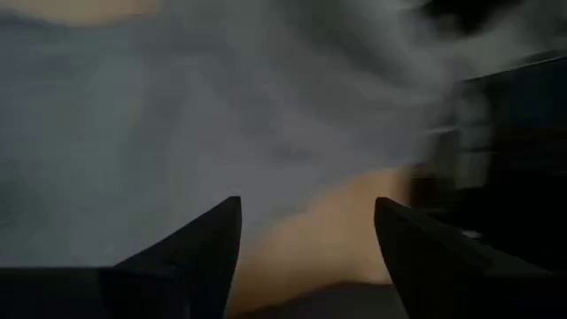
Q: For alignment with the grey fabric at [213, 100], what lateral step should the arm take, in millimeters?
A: 71 millimeters to the left
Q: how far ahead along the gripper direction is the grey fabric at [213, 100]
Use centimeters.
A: roughly 14.8 centimeters
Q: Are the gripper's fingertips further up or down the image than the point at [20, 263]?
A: up
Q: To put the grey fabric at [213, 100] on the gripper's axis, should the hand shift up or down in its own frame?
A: up
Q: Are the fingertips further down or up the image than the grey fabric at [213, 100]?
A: down
